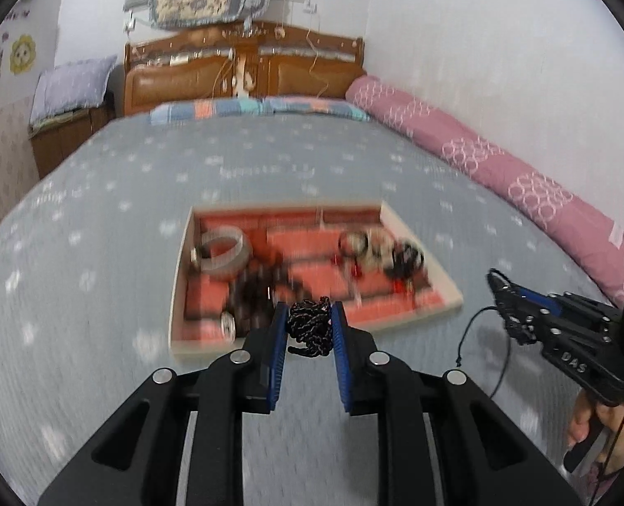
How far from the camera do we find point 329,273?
1.094 feet

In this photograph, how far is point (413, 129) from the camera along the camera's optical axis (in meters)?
1.06

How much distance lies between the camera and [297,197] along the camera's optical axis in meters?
0.49

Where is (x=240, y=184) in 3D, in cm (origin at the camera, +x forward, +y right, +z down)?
(51.1, -14.9, -14.3)

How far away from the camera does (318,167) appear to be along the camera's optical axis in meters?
0.64

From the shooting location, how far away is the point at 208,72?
1.26 meters

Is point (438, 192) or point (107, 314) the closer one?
point (107, 314)

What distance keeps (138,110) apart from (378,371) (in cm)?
188.6

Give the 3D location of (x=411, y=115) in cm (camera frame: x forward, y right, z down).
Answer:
(112.6, 52.4, -71.6)

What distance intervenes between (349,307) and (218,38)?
1903 mm

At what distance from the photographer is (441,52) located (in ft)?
3.07

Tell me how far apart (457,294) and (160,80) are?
74.06 inches

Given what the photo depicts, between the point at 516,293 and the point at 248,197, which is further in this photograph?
the point at 248,197

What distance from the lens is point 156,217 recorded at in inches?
15.38

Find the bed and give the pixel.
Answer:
[103, 215]

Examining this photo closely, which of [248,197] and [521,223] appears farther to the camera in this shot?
[521,223]

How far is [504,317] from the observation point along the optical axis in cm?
15.9

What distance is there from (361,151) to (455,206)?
39.4 centimetres
